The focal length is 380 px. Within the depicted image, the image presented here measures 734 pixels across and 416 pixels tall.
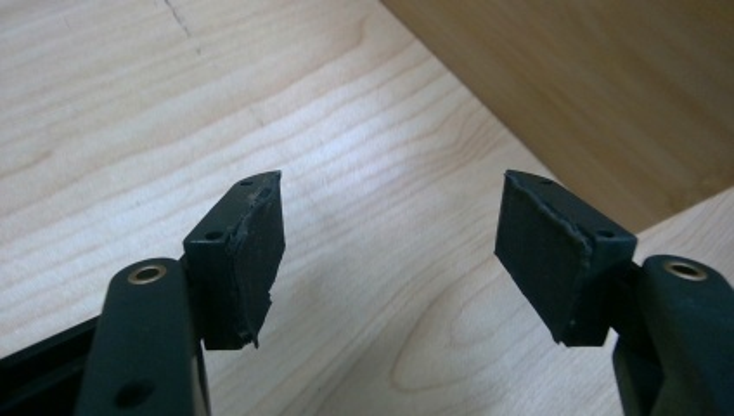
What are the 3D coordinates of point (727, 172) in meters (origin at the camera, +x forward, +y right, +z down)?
(0.091, 0.089, -0.009)

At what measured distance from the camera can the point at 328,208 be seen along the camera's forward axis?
128 mm

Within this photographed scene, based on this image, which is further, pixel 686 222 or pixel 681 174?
pixel 686 222

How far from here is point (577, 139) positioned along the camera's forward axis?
0.401 ft

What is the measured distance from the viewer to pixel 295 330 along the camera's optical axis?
0.111 meters

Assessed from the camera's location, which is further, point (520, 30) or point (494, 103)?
point (494, 103)

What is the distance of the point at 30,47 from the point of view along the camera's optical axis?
0.485ft

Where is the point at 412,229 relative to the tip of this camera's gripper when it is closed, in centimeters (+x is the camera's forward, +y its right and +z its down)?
(1.5, 0.5, 0.1)

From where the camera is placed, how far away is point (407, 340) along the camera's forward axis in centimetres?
11.2

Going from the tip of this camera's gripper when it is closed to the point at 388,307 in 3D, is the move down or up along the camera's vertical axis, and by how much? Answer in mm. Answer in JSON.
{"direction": "down", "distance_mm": 24}

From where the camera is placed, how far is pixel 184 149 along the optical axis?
5.24 inches

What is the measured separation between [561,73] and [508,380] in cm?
9.4

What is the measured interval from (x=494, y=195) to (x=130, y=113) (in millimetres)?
137

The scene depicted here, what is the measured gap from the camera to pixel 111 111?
0.138m

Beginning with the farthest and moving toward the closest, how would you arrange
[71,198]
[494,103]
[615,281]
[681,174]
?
1. [494,103]
2. [71,198]
3. [681,174]
4. [615,281]

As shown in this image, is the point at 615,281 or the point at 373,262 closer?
the point at 615,281

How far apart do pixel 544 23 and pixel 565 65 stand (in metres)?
0.014

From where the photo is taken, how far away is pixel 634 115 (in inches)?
4.04

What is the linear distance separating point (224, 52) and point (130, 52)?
0.037 meters

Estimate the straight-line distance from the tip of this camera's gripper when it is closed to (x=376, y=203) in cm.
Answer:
2.0

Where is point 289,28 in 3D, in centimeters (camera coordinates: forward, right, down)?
(16.2, -3.3, -7.8)

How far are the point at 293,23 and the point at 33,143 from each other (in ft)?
0.354

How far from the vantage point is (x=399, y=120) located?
0.145 meters

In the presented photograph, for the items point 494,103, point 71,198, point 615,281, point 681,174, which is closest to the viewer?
point 615,281

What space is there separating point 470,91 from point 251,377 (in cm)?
13.0

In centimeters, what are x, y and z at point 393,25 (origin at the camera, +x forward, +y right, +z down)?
(16.8, 1.3, -8.2)

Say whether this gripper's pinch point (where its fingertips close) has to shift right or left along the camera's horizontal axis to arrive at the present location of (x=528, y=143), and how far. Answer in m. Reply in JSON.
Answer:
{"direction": "right", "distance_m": 0.051}
